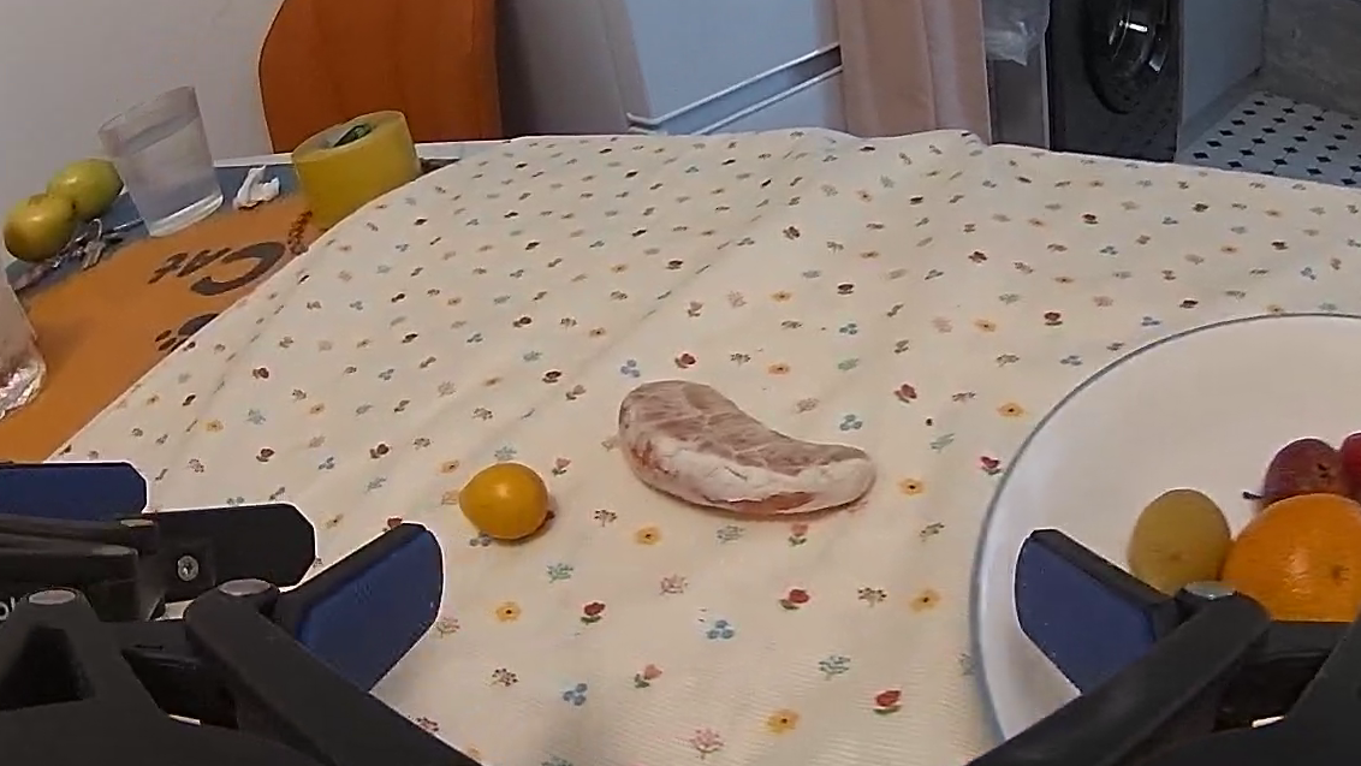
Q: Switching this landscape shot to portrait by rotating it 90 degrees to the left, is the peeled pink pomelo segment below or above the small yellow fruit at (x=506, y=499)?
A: above
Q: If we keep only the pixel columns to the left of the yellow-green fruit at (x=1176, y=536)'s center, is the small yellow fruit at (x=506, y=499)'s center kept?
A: yes
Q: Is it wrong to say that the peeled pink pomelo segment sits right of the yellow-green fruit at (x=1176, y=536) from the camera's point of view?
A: yes
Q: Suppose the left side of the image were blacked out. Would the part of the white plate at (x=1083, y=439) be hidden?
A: no
